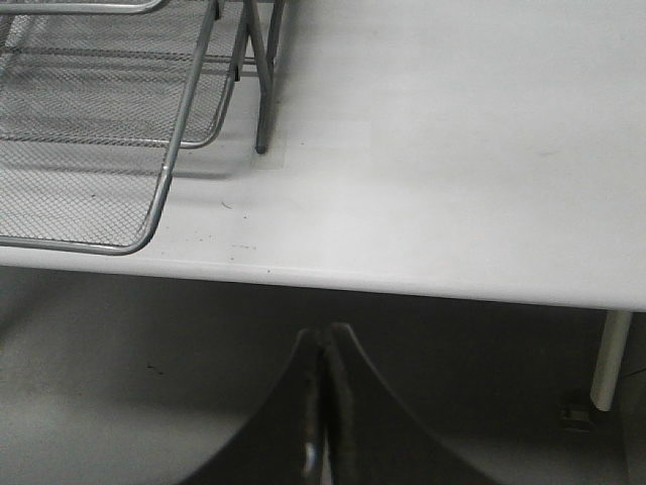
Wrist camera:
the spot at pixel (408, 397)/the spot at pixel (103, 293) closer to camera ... The spot at pixel (408, 397)
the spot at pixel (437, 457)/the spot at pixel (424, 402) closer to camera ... The spot at pixel (437, 457)
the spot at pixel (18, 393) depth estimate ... 1134 millimetres
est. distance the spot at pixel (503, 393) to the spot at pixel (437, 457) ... 1059 millimetres
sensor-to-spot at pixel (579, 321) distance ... 1048 millimetres
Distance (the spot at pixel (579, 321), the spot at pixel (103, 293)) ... 1074 millimetres
